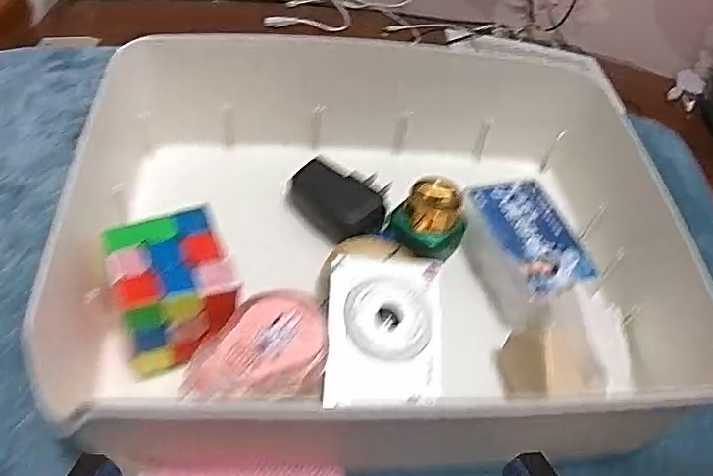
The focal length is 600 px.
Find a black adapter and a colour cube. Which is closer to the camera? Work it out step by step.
Black adapter: pixel (333, 198), depth ≈ 34.8 cm
Colour cube: pixel (168, 286), depth ≈ 26.3 cm
Comparison: 26.3 < 34.8
Closer to the camera: colour cube
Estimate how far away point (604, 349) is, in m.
0.307
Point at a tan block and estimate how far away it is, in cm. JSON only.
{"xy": [540, 358], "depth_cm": 27.6}
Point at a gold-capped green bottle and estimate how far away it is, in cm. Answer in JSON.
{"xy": [432, 217], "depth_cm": 33.1}
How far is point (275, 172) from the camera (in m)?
0.389
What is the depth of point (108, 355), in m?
0.294
